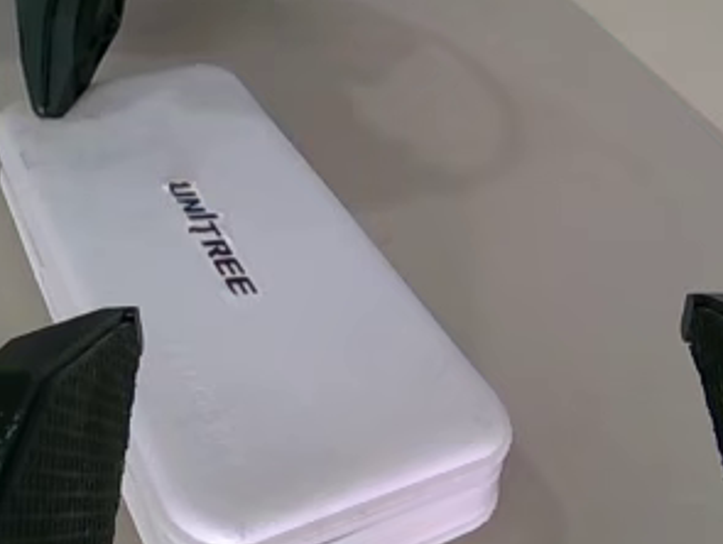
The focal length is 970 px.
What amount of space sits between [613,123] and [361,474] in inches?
9.65

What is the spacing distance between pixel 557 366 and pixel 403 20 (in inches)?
9.16

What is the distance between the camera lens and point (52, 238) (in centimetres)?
27.1

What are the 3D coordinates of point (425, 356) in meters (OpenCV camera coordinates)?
(0.016, 0.021, 0.242)

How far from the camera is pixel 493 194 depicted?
1.177 feet

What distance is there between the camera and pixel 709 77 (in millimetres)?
447

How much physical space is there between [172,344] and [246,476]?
4.6cm

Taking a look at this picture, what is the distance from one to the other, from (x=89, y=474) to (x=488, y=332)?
226mm

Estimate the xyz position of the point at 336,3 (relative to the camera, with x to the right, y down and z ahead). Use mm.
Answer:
(-12, -132, 471)

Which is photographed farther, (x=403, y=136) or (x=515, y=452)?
(x=403, y=136)

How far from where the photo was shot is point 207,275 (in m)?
0.261

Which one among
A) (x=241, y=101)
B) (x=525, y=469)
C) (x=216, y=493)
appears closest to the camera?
(x=216, y=493)

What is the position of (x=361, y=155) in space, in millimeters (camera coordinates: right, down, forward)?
(0, -45, 373)

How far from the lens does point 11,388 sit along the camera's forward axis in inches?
2.95

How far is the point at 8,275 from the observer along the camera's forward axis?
1.008 feet

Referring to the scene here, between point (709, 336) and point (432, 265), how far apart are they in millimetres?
226

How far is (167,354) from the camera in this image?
23.7cm

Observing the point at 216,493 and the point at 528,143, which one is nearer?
the point at 216,493

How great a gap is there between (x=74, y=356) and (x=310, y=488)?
13.1 centimetres

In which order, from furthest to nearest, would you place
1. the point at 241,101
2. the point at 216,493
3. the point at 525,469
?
the point at 241,101
the point at 525,469
the point at 216,493

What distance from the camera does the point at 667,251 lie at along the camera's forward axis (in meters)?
0.340

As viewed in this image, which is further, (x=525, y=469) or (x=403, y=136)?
(x=403, y=136)

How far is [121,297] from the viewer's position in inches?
9.92
